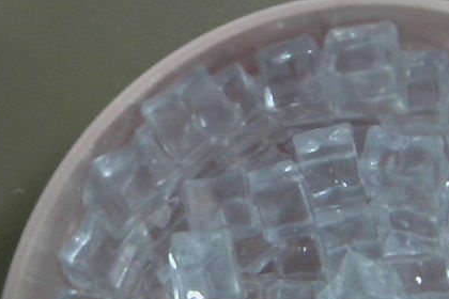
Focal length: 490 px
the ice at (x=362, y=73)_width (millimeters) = 25
